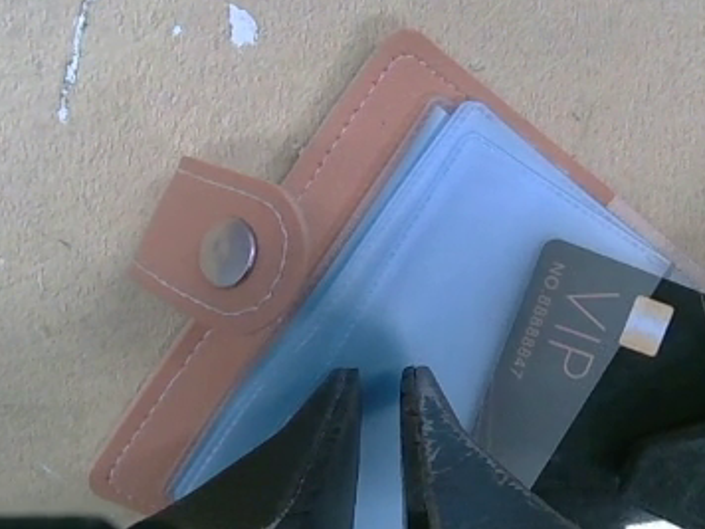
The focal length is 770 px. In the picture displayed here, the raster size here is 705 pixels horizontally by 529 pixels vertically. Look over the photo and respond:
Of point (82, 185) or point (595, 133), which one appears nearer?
point (82, 185)

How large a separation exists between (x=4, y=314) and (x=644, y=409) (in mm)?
123

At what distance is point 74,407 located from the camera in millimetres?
145

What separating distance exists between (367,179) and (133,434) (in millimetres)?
65

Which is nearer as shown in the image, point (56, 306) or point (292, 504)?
point (292, 504)

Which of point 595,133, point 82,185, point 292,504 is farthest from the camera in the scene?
point 595,133

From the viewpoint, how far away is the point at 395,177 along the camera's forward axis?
14.3 centimetres

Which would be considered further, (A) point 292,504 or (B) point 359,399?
(B) point 359,399

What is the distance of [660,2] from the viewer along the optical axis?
155 mm

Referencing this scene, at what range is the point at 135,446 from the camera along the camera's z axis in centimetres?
14.8

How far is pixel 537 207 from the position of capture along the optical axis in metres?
0.148

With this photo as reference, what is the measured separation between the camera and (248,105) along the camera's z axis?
14.0 centimetres

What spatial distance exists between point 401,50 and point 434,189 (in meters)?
0.027

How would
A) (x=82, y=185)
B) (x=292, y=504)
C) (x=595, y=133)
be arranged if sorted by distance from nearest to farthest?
1. (x=292, y=504)
2. (x=82, y=185)
3. (x=595, y=133)

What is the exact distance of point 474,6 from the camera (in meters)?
0.146

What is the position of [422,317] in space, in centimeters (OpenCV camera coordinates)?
(1.4, 1.0, 14.9)

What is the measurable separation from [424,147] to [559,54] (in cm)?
3.7

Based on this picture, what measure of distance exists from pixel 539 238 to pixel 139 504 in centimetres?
9.2

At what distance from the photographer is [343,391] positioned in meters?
0.128

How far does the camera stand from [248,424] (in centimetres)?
14.9

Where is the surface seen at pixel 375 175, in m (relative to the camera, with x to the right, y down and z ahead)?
(0.005, -0.017, 0.148)

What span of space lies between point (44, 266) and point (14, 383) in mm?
22

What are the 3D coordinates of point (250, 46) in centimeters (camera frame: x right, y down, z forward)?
(-1.8, -3.8, 13.7)
